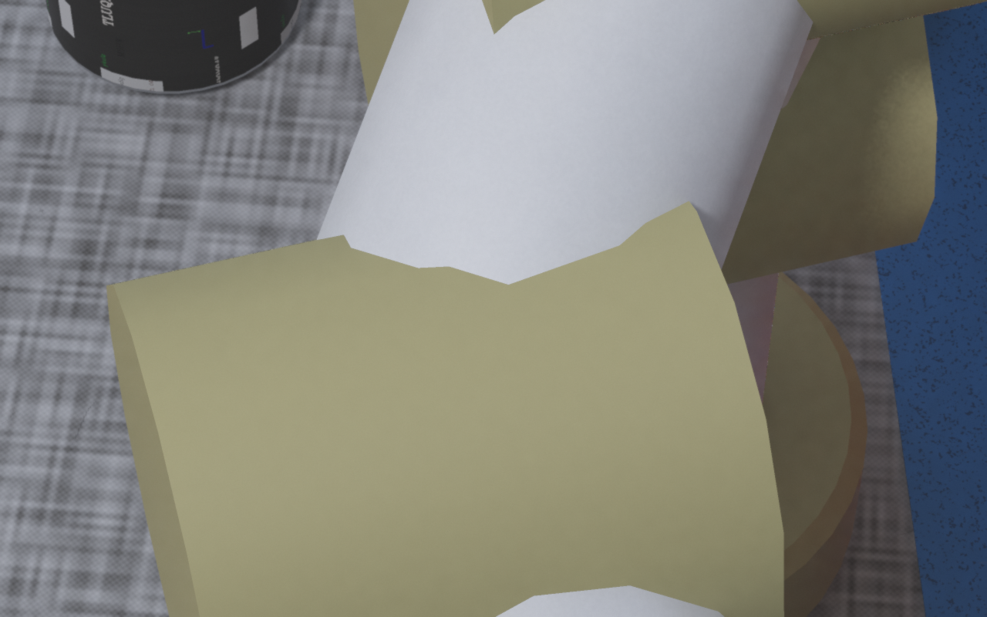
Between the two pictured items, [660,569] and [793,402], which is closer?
[660,569]

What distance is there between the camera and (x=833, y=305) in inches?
32.31

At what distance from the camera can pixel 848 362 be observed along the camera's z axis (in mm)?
770

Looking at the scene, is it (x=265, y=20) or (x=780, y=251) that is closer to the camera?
(x=780, y=251)

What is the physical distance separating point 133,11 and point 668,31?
305mm

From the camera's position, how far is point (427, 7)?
1.855ft

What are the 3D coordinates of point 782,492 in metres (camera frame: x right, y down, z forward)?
(0.064, 0.041, 0.746)

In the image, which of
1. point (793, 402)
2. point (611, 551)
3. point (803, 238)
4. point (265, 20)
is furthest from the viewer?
point (265, 20)

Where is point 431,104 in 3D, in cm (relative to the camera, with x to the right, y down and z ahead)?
(-1.0, -3.4, 55.4)

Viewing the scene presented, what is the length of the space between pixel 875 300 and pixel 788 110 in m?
0.195

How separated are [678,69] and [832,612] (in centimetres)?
24.8

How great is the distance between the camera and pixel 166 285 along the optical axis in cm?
55.0

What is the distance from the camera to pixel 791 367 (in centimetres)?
76.6

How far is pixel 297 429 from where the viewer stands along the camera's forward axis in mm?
527

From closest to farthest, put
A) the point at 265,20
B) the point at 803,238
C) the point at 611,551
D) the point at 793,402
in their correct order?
the point at 611,551
the point at 803,238
the point at 793,402
the point at 265,20

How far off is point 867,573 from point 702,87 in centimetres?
24.7

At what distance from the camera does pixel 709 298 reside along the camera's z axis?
0.540 metres

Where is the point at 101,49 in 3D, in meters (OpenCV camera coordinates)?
(-0.099, -0.065, 0.847)

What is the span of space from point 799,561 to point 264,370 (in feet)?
0.774

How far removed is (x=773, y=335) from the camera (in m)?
0.771

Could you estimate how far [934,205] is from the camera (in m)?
0.839

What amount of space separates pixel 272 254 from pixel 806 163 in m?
0.128
